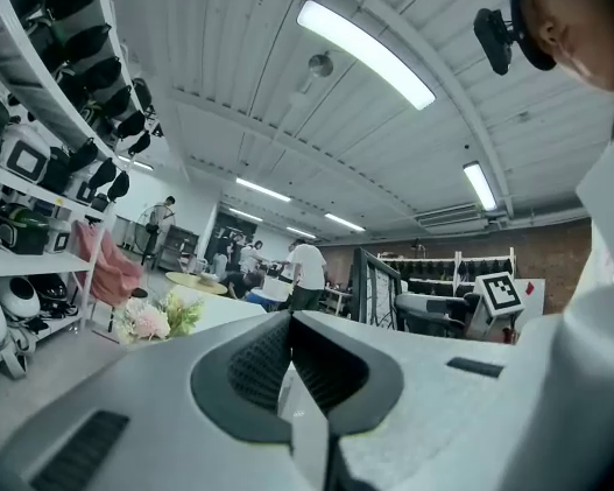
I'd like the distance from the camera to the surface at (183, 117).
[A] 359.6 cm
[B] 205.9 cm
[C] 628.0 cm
B
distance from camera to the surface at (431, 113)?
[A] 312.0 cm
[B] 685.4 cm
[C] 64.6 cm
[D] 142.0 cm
D
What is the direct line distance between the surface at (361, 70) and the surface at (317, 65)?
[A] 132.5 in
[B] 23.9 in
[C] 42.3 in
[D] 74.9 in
B
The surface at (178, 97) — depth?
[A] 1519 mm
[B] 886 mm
A
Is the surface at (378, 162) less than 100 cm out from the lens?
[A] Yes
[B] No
B
